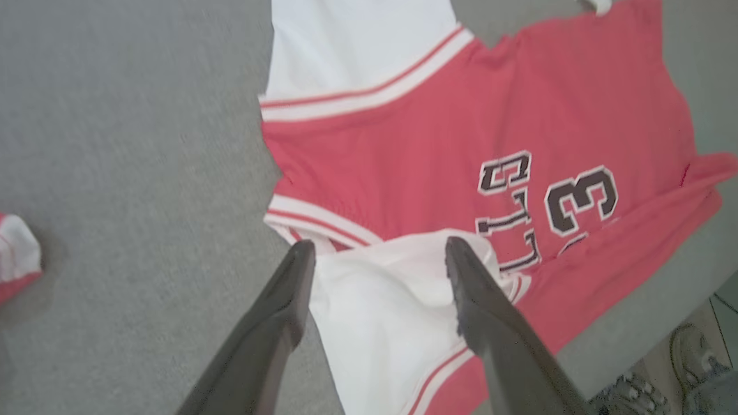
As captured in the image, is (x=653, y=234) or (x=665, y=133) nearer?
(x=653, y=234)

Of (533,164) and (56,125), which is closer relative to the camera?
(56,125)

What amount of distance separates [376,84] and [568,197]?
179 millimetres

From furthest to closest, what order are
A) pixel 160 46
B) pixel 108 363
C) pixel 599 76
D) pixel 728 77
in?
pixel 728 77, pixel 599 76, pixel 160 46, pixel 108 363

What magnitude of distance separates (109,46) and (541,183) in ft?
1.024

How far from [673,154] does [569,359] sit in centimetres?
22.9

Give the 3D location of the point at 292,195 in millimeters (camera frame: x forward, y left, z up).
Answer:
(209, 46, 7)

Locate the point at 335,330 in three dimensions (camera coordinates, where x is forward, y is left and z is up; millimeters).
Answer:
(208, 20, -76)

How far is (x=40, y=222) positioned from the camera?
0.595 feet

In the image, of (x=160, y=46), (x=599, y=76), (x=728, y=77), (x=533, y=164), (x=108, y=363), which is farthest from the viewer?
(x=728, y=77)

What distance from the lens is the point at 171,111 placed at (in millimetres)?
209

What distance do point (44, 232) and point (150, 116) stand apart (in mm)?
85

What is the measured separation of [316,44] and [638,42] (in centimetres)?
32.5

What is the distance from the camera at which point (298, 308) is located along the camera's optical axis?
0.083 metres

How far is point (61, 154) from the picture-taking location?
0.624 feet

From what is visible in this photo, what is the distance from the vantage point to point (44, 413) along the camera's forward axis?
16.8 cm

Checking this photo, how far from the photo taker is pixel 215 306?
0.196 meters

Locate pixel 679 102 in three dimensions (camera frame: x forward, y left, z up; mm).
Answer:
(333, -320, 108)

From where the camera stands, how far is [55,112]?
0.636ft

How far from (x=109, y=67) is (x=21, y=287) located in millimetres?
133

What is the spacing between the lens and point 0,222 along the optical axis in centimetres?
15.9

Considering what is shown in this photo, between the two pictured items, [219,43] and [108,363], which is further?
[219,43]

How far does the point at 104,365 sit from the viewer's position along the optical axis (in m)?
0.178
